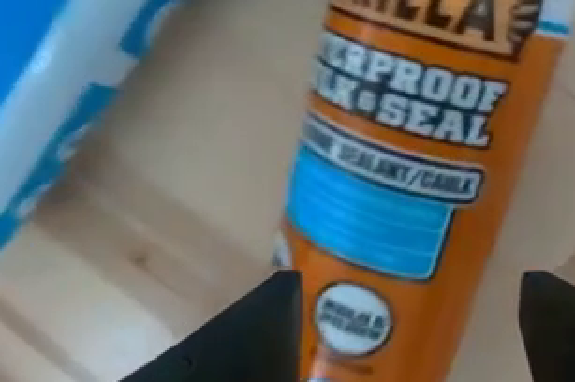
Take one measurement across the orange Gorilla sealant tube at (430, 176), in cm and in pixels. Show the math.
Physical span ≈ 4.4 cm
Edges: (301, 135), (508, 202)
Span in pixels = sqrt((508 - 301)^2 + (202 - 135)^2) = 218 px
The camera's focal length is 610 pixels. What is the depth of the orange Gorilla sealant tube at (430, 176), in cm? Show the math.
Distance = focal length * physical span / span in pixels = 610 * 4.4 / 218 = 12.3 cm
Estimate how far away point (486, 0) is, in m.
0.10
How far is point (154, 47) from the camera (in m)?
0.17
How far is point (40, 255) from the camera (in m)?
0.20
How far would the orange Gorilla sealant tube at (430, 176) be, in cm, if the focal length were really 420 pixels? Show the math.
Distance = focal length * physical span / span in pixels = 420 * 4.4 / 218 = 8.5 cm
